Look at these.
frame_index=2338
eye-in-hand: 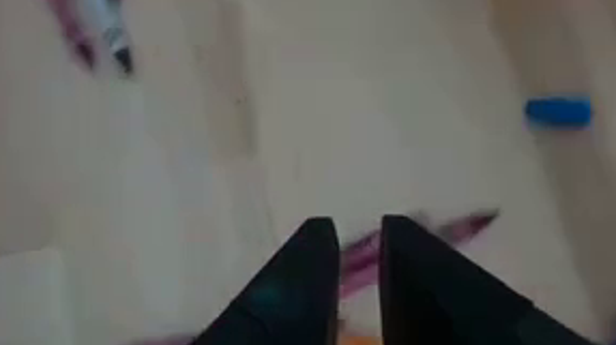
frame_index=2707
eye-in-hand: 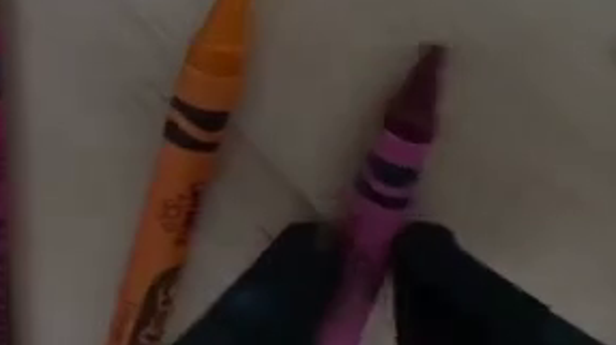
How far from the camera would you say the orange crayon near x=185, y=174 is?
Approximately 9.6 centimetres.
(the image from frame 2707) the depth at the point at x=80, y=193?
Its depth is about 10.2 centimetres.
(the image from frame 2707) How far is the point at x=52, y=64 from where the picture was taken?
Close to 9.4 centimetres.
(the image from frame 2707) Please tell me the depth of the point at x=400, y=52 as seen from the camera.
Estimated at 9.0 centimetres.
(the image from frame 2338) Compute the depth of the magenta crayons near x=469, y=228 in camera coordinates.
It's roughly 28.4 centimetres from the lens.
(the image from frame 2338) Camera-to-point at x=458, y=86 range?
Roughly 29.7 centimetres.
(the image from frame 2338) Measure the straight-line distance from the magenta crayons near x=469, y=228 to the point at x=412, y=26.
Roughly 9.0 centimetres in a straight line.
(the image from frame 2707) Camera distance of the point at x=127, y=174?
Its depth is about 10.0 centimetres.
